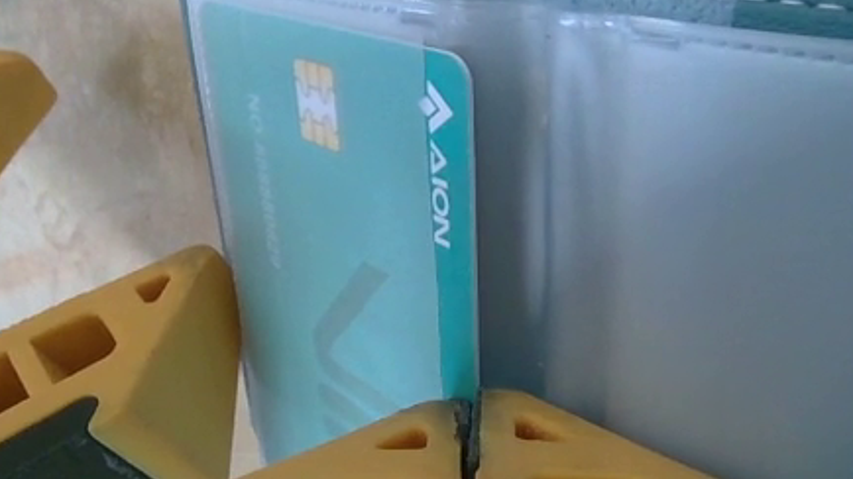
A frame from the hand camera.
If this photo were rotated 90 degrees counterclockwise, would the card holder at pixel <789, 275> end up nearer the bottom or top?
top
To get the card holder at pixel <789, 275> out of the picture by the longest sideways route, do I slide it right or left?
left
